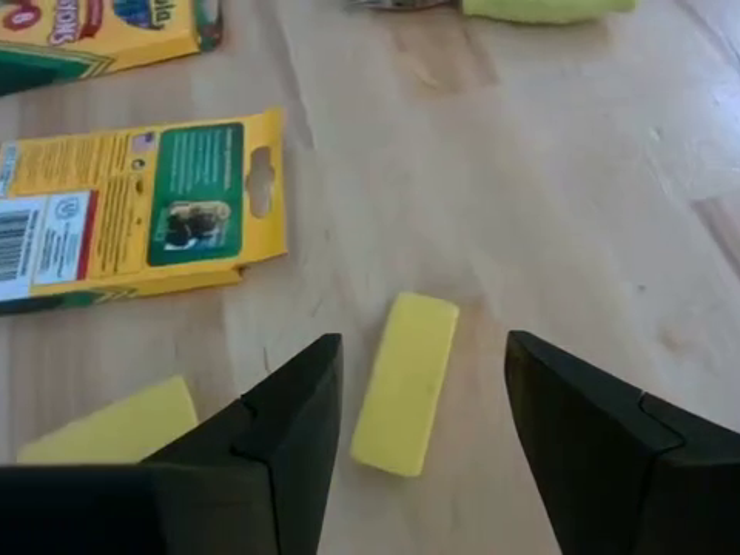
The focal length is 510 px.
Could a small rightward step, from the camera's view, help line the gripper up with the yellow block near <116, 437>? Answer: no
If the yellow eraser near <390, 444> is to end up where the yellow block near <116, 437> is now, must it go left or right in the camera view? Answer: left
